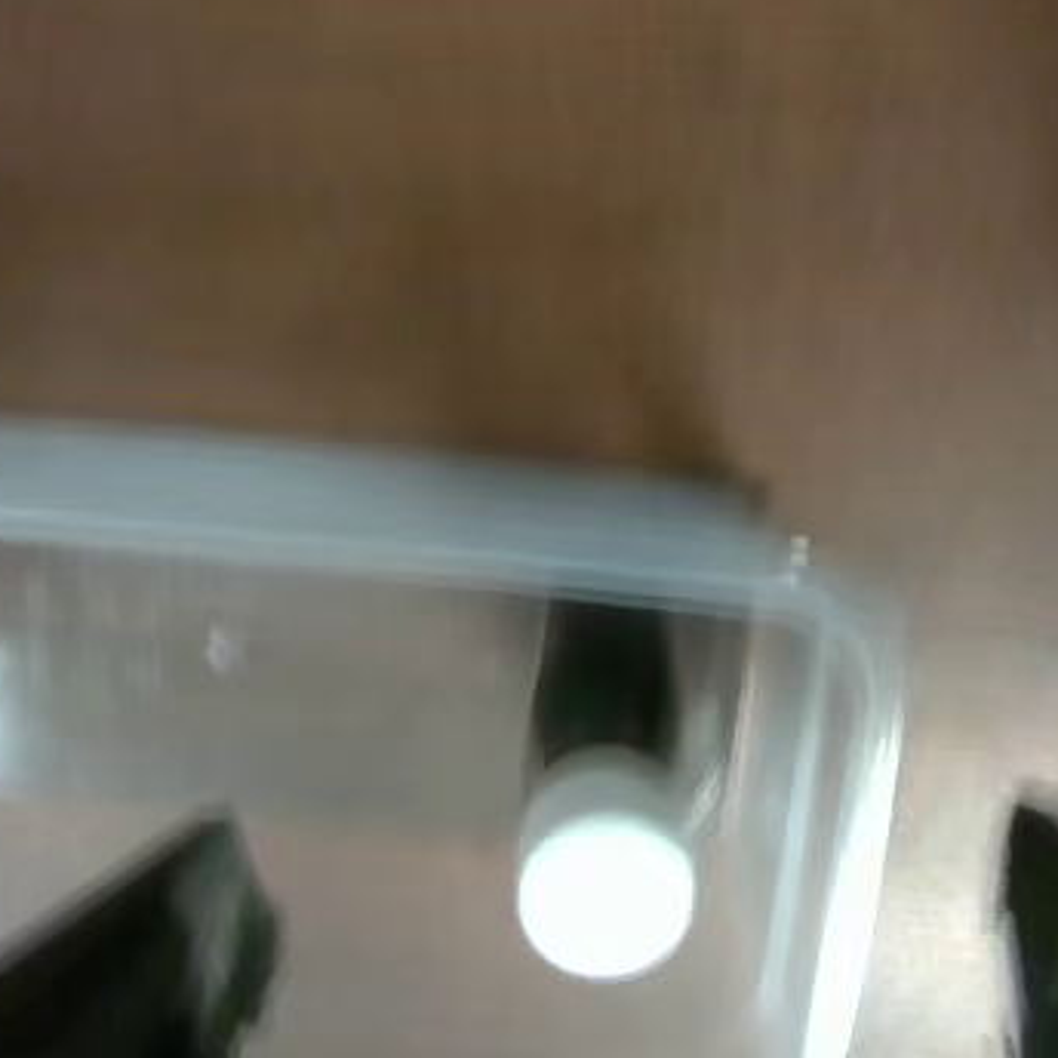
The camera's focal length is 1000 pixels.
the white cap width estimate = 29 millimeters
the white cap depth (from camera) = 167 millimeters
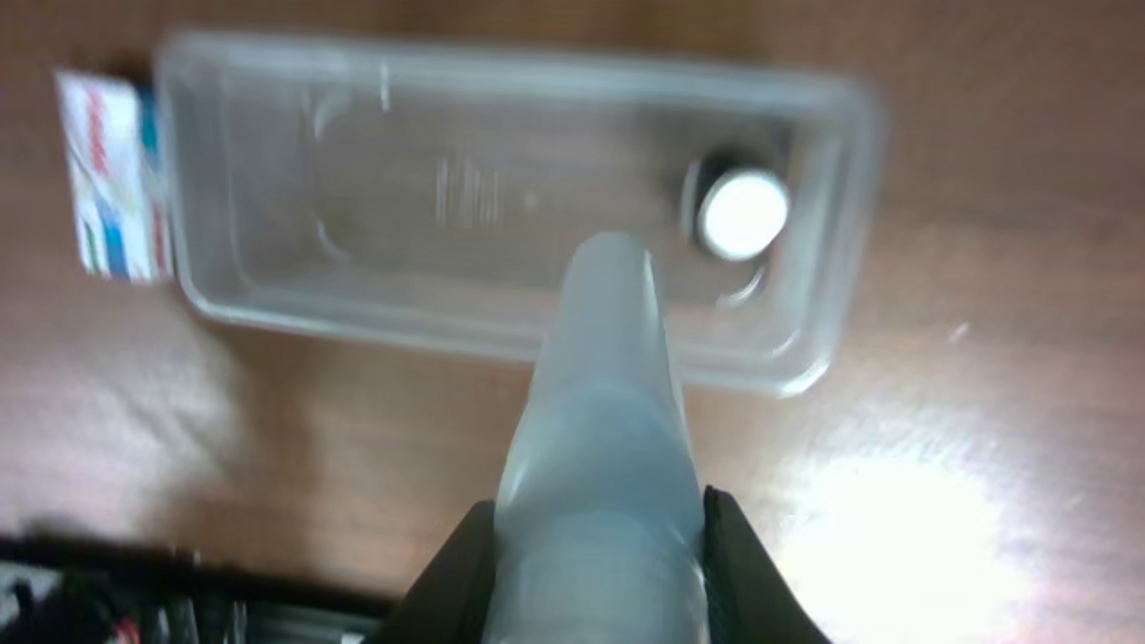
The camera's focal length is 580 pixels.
the white cap depth (from camera) = 228 millimeters
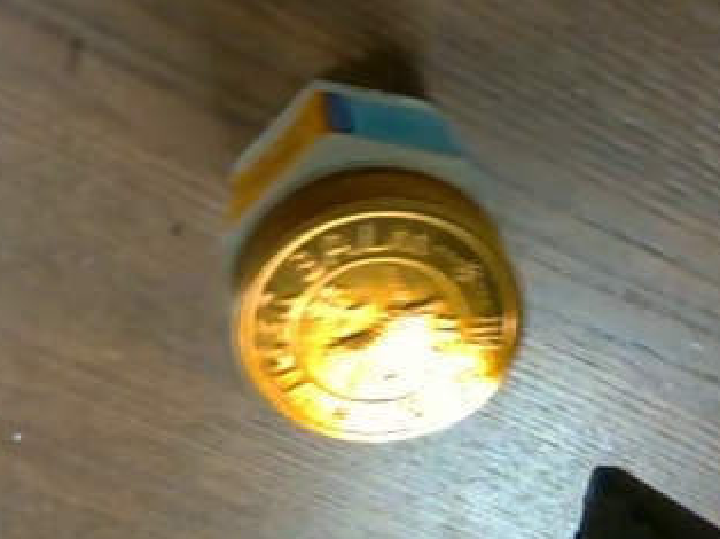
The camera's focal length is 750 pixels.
the gold-lidded jar depth (from camera) = 94 millimeters
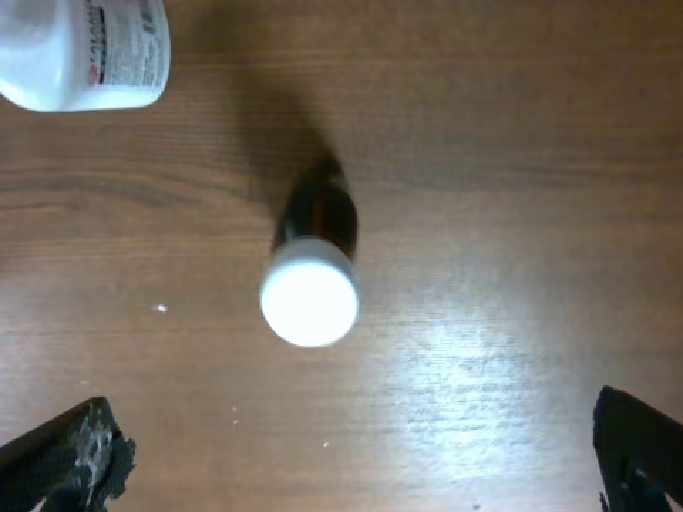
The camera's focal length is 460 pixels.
the white cap depth (from camera) = 136 millimeters
